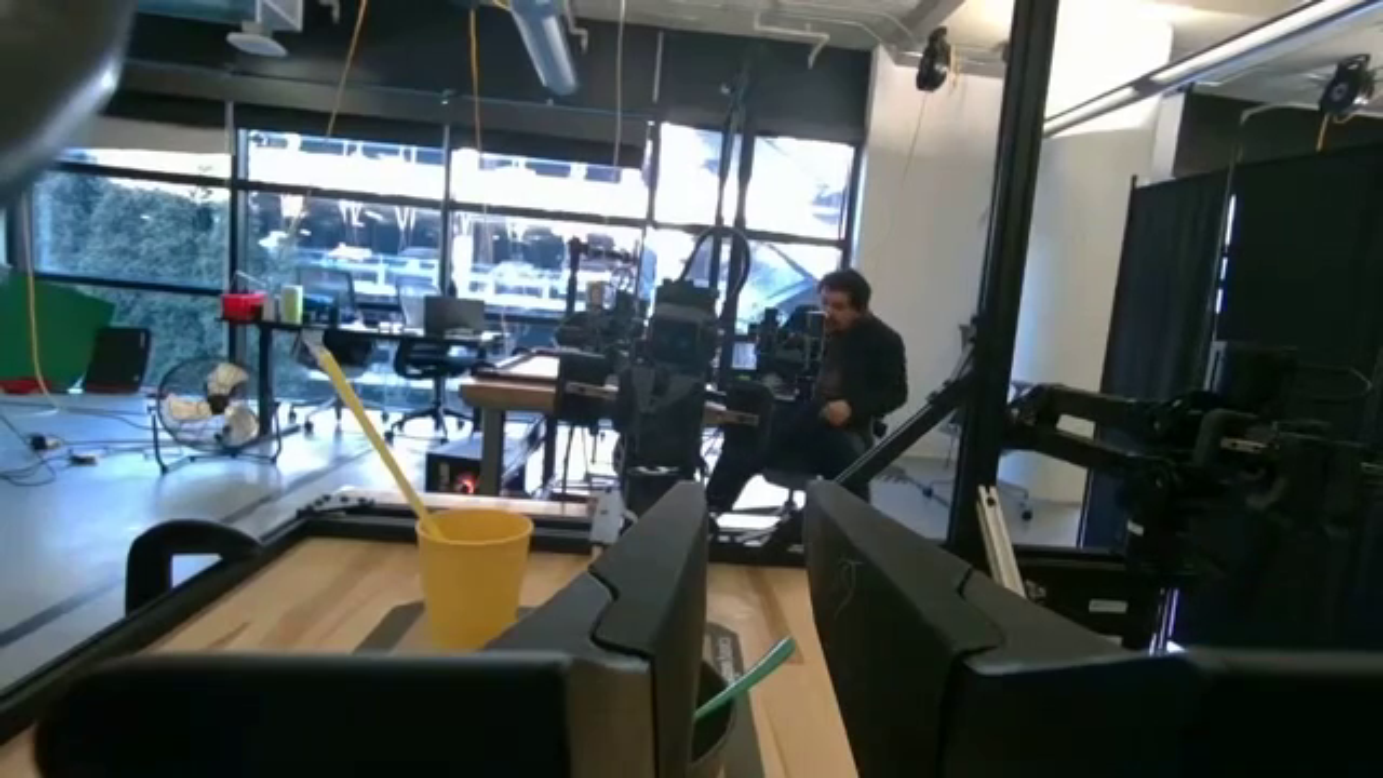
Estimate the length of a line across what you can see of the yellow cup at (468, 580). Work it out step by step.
Real size ≈ 6.8 cm
Endpoints: (422, 580), (521, 580)
Size in pixels = 521 - 422 = 99 px
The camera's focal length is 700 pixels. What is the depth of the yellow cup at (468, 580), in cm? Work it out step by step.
Depth = focal length × real size / size in pixels = 700 × 6.8 / 99 = 48.1 cm
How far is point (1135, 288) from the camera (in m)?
2.809
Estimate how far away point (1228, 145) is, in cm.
425.8
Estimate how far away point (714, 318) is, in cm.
66.0
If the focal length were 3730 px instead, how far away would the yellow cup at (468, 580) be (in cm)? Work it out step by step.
Depth = focal length × real size / size in pixels = 3730 × 6.8 / 99 = 256.2 cm
